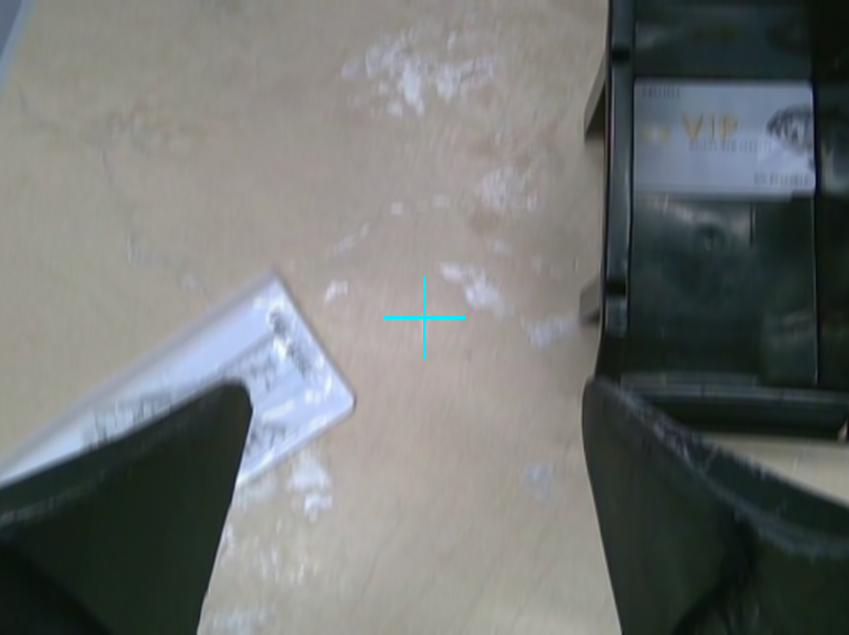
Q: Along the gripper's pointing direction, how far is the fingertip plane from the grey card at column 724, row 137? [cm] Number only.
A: 17.9
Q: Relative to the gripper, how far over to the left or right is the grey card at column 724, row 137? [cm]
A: 14.2 right
